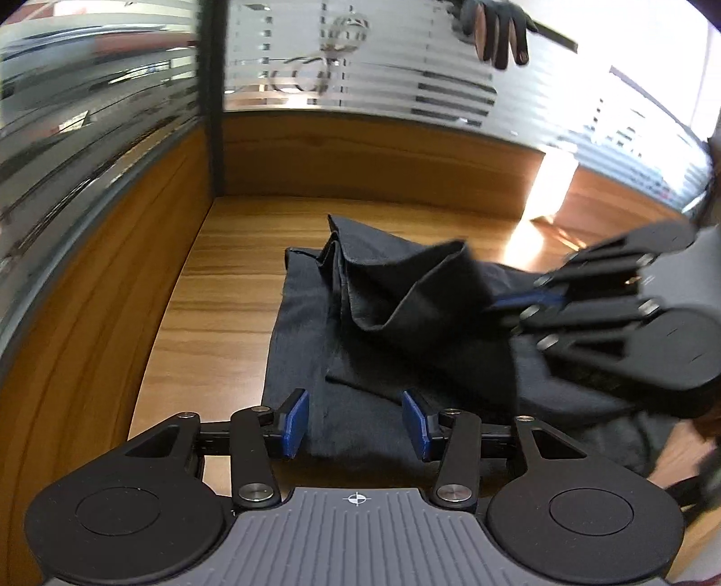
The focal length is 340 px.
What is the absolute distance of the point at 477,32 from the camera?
0.31 meters

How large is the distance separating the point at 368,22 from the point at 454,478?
0.48 meters

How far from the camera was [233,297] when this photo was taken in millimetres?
316

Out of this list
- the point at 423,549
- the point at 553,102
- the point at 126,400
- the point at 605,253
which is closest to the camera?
the point at 423,549

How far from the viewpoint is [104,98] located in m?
0.15

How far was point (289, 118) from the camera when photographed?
15.53 inches

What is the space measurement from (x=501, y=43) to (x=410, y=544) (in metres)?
0.49

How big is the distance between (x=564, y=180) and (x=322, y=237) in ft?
1.47

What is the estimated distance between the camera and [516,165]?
47.8cm

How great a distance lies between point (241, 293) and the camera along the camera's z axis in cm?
32.2

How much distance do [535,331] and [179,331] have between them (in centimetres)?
27.9

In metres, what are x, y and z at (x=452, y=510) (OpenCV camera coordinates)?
(0.017, 0.038, 0.054)

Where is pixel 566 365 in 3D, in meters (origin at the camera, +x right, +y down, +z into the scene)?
(0.087, 0.025, 0.122)

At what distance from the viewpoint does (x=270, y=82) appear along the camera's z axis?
36.5cm

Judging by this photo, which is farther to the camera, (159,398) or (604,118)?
(604,118)

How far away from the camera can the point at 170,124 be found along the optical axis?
0.876 feet

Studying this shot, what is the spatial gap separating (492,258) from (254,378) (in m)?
0.34

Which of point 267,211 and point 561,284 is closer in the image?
point 561,284

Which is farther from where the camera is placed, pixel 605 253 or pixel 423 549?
pixel 605 253

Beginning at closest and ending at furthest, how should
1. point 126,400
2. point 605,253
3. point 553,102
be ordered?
point 605,253 < point 126,400 < point 553,102

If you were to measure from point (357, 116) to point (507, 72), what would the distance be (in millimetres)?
241

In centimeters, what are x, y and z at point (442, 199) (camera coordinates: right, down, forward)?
(13.1, -16.9, 50.8)

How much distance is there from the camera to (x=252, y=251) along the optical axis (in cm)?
37.1
